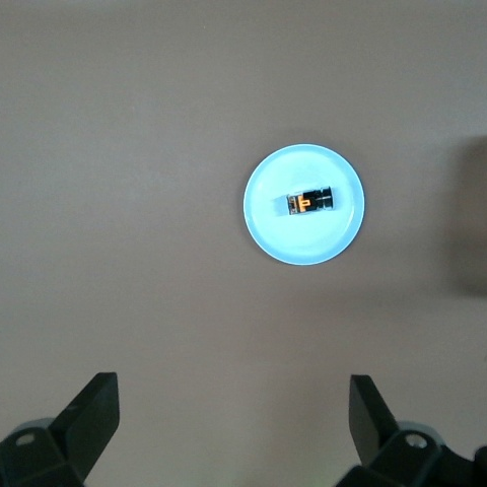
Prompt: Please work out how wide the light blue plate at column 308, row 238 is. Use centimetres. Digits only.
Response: 18.7

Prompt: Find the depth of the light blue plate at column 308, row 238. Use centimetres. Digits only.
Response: 62.5

